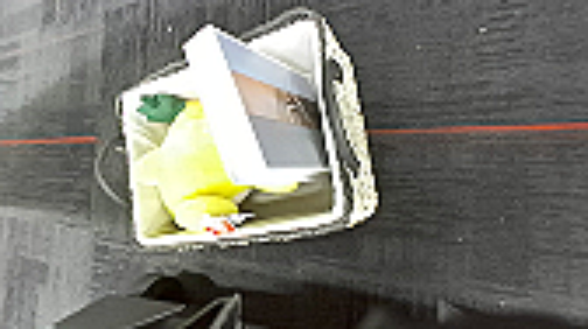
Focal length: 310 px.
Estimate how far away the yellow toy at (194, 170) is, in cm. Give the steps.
Physical size ~ 14.9 cm
Opposite edges: (167, 138), (232, 216)
Size in the image = sqrt((232 - 167)**2 + (216 - 138)**2) = 102 px
Depth = focal length * physical size / size in the image = 310 * 14.9 / 102 = 45.3 cm
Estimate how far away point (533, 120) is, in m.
0.42
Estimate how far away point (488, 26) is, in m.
0.45
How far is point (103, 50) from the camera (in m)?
0.85
